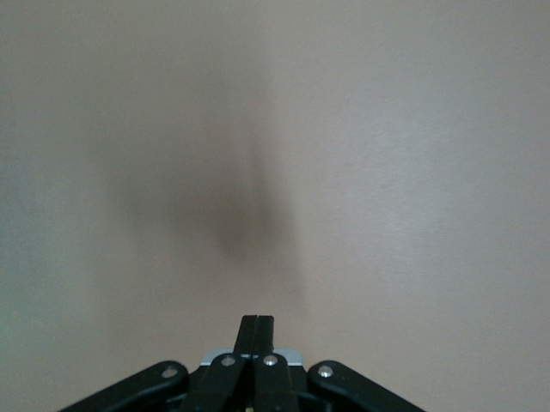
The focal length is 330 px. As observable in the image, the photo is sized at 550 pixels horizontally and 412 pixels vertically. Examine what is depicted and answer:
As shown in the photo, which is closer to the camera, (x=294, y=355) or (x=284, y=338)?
(x=294, y=355)

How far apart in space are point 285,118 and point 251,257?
0.105 m

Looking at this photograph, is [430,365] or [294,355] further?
[430,365]

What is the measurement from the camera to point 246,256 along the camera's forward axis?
252 mm

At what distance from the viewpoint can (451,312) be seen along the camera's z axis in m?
0.247

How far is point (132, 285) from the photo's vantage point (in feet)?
0.858

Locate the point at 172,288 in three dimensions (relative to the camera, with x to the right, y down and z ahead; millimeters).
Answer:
(-82, 62, 259)

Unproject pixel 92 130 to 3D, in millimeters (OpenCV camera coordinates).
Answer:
(-138, -59, 246)

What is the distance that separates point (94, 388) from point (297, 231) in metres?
0.216

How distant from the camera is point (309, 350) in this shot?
25.8cm

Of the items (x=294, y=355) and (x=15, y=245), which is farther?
(x=15, y=245)

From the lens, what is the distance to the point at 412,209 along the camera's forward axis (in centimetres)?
23.8

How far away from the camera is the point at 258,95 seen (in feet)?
0.765

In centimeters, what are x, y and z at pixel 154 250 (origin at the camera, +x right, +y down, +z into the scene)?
(-9.5, 3.1, 25.7)

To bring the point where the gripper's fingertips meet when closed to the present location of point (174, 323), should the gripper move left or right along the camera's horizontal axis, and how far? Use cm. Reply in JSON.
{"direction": "left", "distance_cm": 7.1}

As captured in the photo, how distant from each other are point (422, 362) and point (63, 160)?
315mm

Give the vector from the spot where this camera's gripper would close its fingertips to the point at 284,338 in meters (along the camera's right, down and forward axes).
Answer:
(0.015, 0.038, 0.093)

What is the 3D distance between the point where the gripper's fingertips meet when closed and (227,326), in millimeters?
105

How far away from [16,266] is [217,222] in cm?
17.2

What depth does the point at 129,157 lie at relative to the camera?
9.77 inches

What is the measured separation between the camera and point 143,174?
249 mm

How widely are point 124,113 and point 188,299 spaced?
0.148 meters

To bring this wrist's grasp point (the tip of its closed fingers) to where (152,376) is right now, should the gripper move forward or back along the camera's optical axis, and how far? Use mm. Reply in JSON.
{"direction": "back", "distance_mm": 57}

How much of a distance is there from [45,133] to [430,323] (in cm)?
32.4

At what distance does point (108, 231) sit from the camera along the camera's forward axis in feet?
0.842
